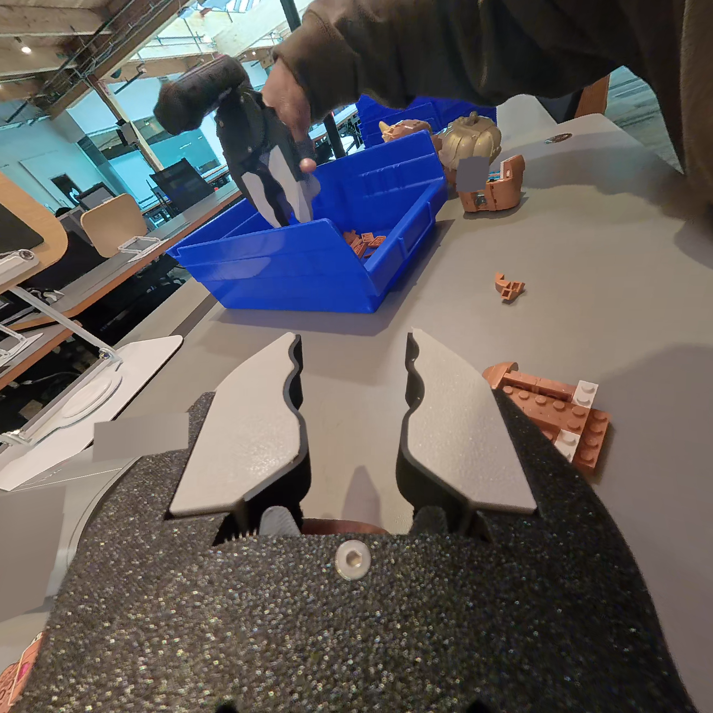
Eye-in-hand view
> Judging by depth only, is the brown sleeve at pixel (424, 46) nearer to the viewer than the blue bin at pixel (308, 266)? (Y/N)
N.
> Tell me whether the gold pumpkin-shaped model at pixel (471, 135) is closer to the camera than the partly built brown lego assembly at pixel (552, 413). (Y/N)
N.
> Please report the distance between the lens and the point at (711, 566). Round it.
Approximately 11 centimeters.
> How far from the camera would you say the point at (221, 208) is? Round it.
That's 208 centimeters.
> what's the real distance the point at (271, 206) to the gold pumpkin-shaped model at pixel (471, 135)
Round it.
It's about 27 centimeters.
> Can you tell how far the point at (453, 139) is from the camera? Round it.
About 39 centimeters from the camera.
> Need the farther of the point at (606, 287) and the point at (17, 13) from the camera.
The point at (17, 13) is more distant.
